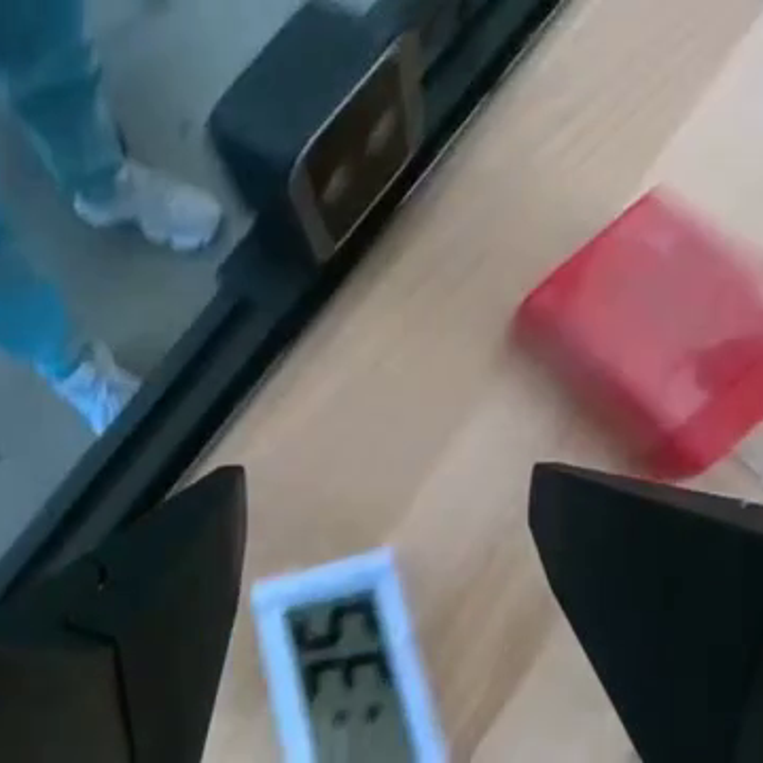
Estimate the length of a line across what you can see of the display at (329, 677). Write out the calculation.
True size ~ 3.6 cm
Edges: (271, 694), (414, 654)
Size in pixels = sqrt((414 - 271)**2 + (694 - 654)**2) = 148 px
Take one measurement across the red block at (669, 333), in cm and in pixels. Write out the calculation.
True size ~ 5.5 cm
Edges: (583, 249), (760, 422)
Size in pixels = sqrt((760 - 583)**2 + (422 - 249)**2) = 248 px
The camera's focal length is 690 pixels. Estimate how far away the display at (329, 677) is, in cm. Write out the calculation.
Depth = focal length * true size / size in pixels = 690 * 3.6 / 148 = 16.8 cm
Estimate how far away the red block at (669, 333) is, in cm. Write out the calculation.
Depth = focal length * true size / size in pixels = 690 * 5.5 / 248 = 15.3 cm
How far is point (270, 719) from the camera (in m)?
0.168
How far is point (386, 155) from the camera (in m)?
0.178
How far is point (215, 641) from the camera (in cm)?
8.7
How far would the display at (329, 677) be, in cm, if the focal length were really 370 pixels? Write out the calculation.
Depth = focal length * true size / size in pixels = 370 * 3.6 / 148 = 9.0 cm
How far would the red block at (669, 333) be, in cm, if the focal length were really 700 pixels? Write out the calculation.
Depth = focal length * true size / size in pixels = 700 * 5.5 / 248 = 15.5 cm
